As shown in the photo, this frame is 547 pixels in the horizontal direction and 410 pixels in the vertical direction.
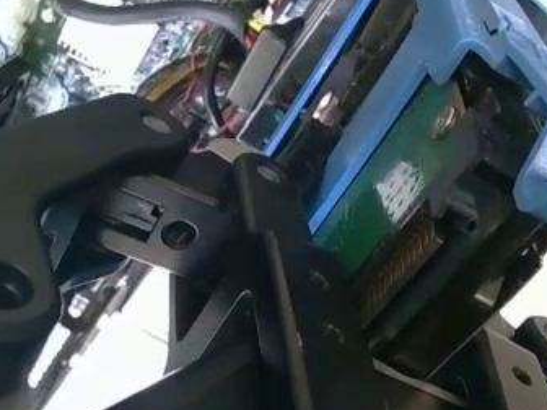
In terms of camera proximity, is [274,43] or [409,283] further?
[274,43]

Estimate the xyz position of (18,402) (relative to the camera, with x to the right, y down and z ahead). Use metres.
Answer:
(-0.027, 0.021, 0.072)

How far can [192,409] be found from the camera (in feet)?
0.24

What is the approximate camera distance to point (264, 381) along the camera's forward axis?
0.08 meters

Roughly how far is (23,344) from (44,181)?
0.03 metres

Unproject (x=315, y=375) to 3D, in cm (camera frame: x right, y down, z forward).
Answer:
(0.5, 2.0, 7.5)

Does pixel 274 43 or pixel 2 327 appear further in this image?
pixel 274 43

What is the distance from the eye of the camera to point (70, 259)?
104 mm

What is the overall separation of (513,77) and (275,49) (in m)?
0.08

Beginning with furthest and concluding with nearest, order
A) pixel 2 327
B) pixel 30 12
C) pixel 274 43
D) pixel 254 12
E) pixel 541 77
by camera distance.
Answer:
pixel 30 12 → pixel 254 12 → pixel 274 43 → pixel 541 77 → pixel 2 327

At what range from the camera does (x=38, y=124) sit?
9.7 cm

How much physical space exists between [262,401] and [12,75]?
0.35 meters

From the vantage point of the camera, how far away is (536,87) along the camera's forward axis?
0.09m

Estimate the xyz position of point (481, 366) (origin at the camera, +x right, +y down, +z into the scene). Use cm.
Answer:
(3.2, 2.5, 9.8)

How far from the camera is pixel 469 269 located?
0.09 m

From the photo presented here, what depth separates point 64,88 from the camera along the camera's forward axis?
1.325ft

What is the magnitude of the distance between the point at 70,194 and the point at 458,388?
0.07 metres

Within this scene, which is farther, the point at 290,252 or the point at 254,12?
the point at 254,12

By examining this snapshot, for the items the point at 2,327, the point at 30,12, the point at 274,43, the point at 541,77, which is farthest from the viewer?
the point at 30,12

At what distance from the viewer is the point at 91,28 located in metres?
0.37

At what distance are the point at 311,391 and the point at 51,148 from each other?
0.05 m

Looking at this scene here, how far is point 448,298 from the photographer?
0.318 feet

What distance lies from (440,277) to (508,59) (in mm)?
36
